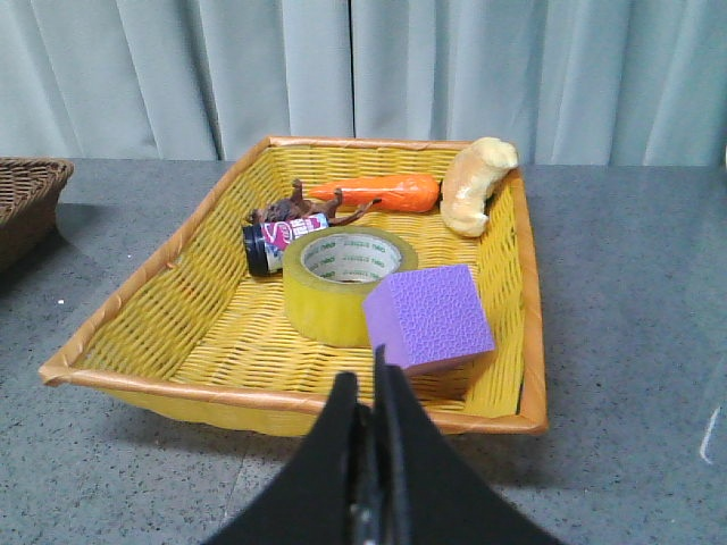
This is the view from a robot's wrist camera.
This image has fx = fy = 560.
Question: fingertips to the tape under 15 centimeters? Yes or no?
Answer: No

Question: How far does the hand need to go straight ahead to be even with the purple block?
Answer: The purple block is 22.1 centimeters ahead.

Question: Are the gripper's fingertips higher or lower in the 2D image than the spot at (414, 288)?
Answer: The gripper's fingertips are lower in the 2D image.

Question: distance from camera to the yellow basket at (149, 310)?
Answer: Its depth is about 41.4 centimeters.

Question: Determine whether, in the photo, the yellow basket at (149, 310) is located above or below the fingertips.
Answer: The yellow basket at (149, 310) appears above the fingertips in the photo.

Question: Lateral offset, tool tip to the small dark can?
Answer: Roughly 7.8 centimeters to the left.

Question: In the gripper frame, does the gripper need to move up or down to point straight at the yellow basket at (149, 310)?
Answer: You'd move down.

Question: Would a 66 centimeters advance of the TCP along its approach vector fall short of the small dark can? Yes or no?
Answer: No

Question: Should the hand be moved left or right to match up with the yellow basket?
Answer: Hmm, left.

